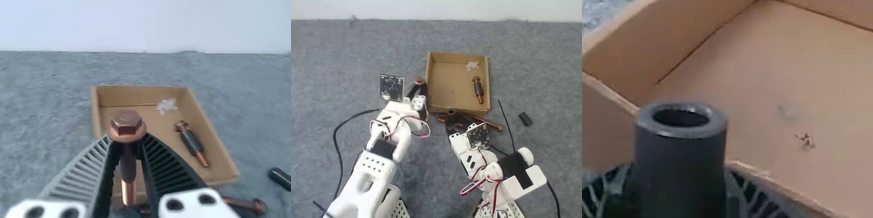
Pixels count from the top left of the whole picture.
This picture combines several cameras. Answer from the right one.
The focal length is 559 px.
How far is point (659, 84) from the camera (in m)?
0.23
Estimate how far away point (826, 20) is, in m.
0.28
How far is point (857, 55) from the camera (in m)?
0.26
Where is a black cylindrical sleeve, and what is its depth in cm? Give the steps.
Position in the image: (679, 143)
Edge pixels: (634, 196), (723, 197)
Span in the image = sqrt((723 - 634)**2 + (197 - 196)**2) = 89 px
Real span ~ 1.7 cm
Depth = focal length * real span / span in the image = 559 * 1.7 / 89 = 10.7 cm
